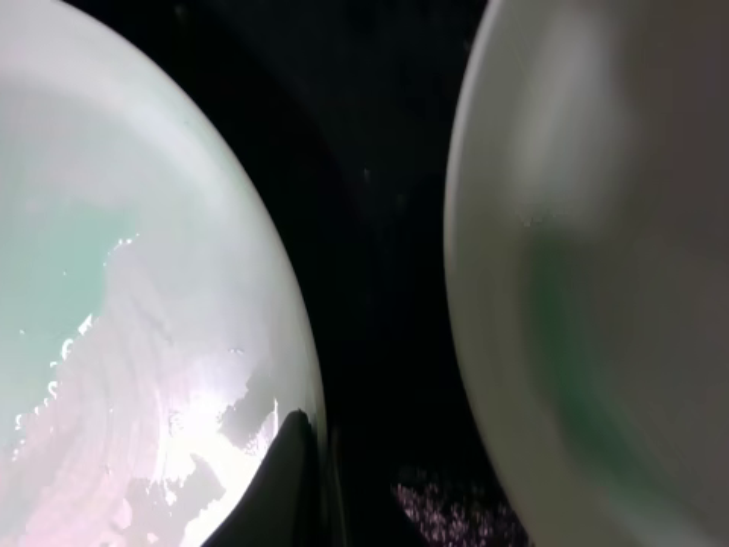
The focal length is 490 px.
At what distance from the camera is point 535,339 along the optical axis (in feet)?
0.317

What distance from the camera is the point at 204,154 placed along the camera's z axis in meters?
0.104

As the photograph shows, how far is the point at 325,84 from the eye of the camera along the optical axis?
4.08 inches

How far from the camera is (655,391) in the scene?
0.095m

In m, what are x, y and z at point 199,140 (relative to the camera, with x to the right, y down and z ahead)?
(-0.036, -0.029, 0.104)

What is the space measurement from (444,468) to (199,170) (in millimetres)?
82

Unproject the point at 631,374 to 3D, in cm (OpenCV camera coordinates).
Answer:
(4.8, 1.8, 9.5)

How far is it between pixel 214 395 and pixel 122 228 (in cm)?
4.4

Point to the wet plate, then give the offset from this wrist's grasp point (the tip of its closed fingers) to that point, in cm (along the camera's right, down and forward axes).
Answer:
[12,304], offset (-7.7, -2.7, 1.8)

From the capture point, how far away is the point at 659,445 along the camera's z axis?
3.76 inches

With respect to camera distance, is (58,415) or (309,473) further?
(58,415)

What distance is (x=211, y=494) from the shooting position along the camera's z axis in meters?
0.108

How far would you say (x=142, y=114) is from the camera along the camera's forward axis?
4.09 inches

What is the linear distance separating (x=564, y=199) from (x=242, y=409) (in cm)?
7.7

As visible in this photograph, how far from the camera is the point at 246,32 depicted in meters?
0.105

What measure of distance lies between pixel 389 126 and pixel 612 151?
1.61 inches
